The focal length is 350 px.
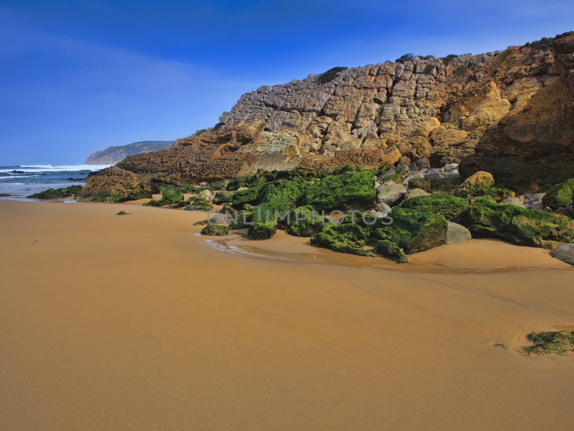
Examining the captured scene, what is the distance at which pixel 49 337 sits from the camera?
201 centimetres

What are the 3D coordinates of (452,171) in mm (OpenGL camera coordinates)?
(5275, 1400, -11105)

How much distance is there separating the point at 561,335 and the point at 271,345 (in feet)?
5.66

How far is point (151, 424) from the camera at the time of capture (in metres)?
1.37

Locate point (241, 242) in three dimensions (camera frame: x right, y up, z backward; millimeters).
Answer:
(-694, -415, -5413)

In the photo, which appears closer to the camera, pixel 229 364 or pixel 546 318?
pixel 229 364

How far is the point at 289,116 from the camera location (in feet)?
84.3

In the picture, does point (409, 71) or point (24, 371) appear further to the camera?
point (409, 71)

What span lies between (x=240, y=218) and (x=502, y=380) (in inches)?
226

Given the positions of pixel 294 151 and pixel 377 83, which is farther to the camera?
pixel 377 83

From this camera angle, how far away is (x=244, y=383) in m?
1.61

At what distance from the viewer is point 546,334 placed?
83.1 inches

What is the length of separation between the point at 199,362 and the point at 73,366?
59 centimetres

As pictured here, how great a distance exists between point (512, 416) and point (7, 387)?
213cm

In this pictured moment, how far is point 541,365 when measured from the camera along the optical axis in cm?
179

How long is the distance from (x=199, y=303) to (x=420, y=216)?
315 centimetres

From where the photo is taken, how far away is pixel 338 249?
470cm

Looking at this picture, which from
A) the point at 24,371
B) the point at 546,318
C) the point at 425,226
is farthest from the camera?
the point at 425,226

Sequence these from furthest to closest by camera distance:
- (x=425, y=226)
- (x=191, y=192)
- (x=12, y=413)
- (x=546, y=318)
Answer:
(x=191, y=192) → (x=425, y=226) → (x=546, y=318) → (x=12, y=413)

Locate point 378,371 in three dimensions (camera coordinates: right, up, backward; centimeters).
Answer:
(45, -76, -172)

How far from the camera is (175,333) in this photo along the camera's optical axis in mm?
2066

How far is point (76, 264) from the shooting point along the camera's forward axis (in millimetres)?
3589

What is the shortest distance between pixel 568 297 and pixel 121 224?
6.94 meters
